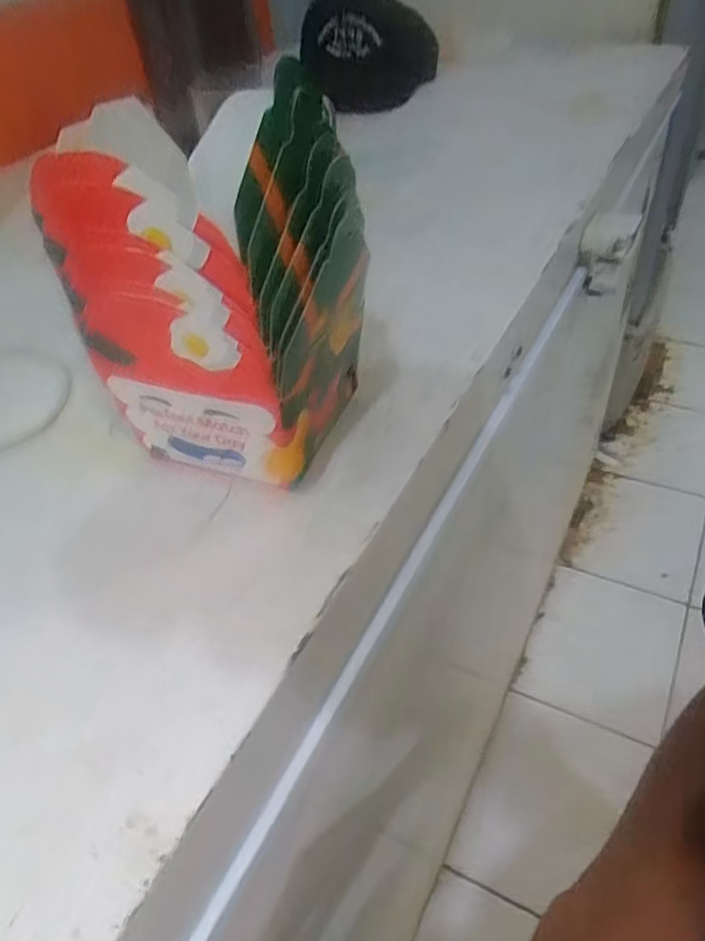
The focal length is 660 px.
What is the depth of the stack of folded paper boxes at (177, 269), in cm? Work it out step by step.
Edge pixels: (283, 56), (283, 485)
True size: about 20.2 cm
Size in the image = 485 - 56 = 429 px
Distance = focal length * true size / size in the image = 660 * 20.2 / 429 = 31.1 cm
